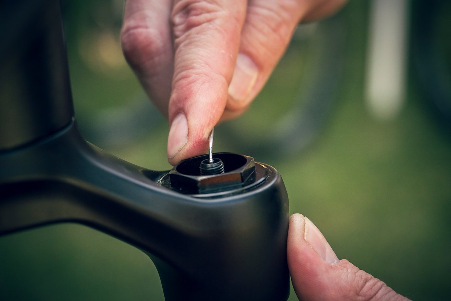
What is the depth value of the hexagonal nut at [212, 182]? ~194 millimeters
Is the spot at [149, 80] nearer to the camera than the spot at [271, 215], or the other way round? The spot at [271, 215]
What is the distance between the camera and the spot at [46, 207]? ~177 millimeters
